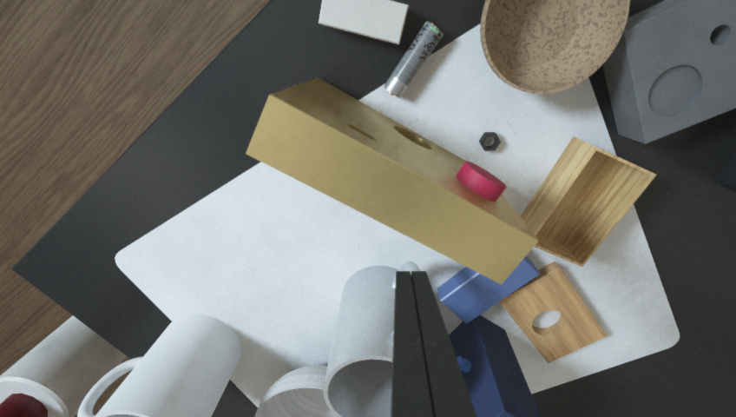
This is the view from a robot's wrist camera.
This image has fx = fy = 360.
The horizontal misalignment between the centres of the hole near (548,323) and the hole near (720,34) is 24.0 cm.
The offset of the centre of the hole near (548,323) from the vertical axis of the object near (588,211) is 12.1 cm.
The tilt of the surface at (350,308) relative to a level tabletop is 90 deg.
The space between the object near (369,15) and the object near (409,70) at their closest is 0.7 cm.
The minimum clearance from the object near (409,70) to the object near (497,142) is 6.8 cm.
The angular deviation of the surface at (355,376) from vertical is 0 deg.
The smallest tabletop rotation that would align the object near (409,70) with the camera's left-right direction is 56 deg.
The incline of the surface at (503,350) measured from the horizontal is 90 deg.
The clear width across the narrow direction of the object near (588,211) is 4.5 cm.
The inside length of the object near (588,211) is 7.8 cm.
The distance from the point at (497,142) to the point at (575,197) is 8.2 cm.
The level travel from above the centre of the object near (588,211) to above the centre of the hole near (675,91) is 8.9 cm.
